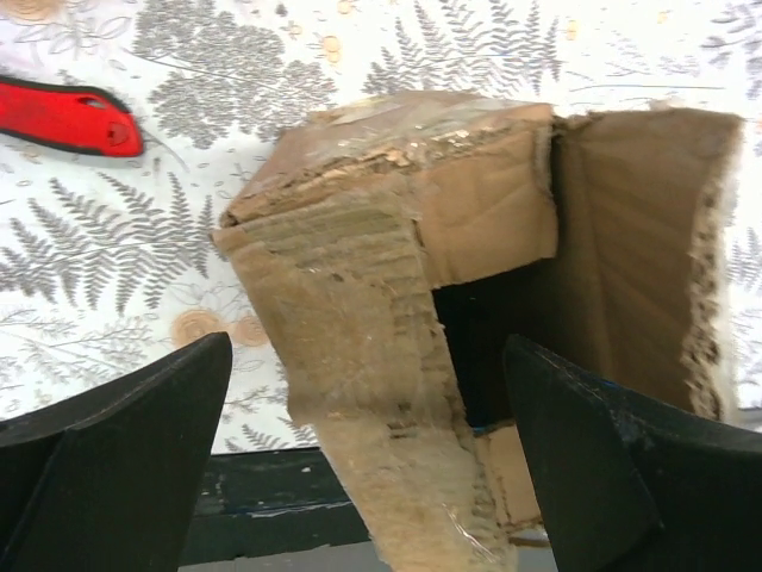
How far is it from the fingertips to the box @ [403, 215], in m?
0.047
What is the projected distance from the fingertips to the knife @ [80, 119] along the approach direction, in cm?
16.9
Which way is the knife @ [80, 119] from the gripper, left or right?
left
